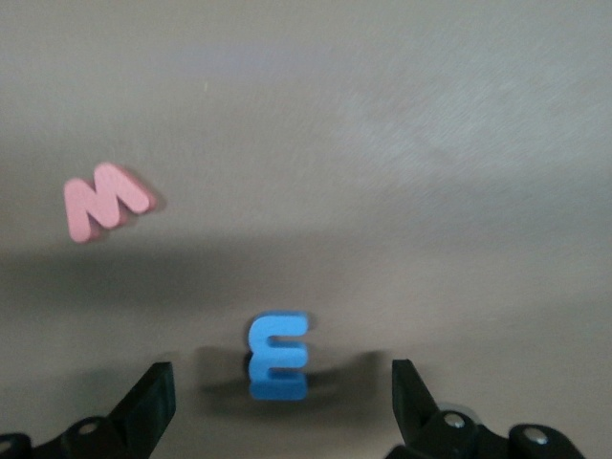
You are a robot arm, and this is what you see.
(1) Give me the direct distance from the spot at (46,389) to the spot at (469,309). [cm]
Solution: 19.1 cm.
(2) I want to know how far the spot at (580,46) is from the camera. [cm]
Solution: 15.0 cm.
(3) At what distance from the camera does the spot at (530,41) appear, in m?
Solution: 0.150 m.
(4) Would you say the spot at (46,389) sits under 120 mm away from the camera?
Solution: No.
